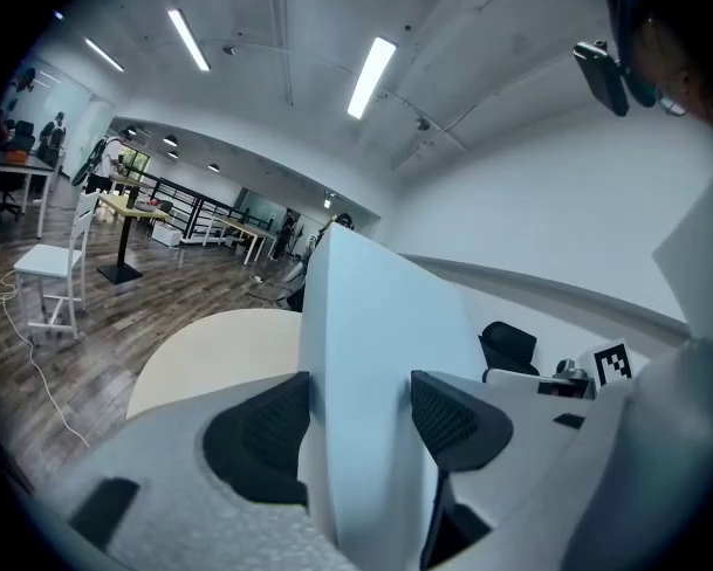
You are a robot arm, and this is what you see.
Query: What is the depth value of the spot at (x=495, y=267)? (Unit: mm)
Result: 1042
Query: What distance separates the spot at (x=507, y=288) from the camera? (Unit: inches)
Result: 40.7
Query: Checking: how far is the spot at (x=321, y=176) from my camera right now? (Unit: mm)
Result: 2938
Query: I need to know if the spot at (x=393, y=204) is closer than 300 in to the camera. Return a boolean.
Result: true
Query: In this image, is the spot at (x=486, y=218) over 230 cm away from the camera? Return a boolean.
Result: false
